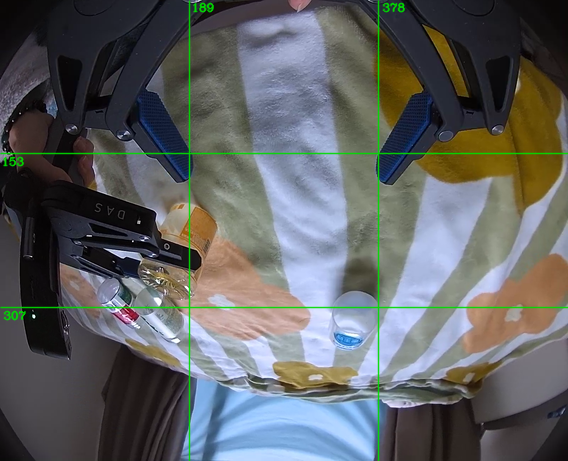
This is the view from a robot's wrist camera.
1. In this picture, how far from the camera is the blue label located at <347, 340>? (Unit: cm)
About 24.3 cm.
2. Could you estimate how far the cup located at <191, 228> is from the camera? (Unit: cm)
About 18.9 cm.
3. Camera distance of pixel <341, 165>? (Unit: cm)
About 15.3 cm.
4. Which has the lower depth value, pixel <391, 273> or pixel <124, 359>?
Pixel <391, 273>.
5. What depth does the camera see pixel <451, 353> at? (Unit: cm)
About 34.6 cm.
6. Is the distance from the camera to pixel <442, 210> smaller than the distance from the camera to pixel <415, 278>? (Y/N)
Y.
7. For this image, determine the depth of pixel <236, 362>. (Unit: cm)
About 55.6 cm.
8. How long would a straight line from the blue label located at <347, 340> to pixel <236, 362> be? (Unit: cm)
About 43.8 cm.
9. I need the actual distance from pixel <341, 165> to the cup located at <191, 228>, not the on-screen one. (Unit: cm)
About 14.0 cm.
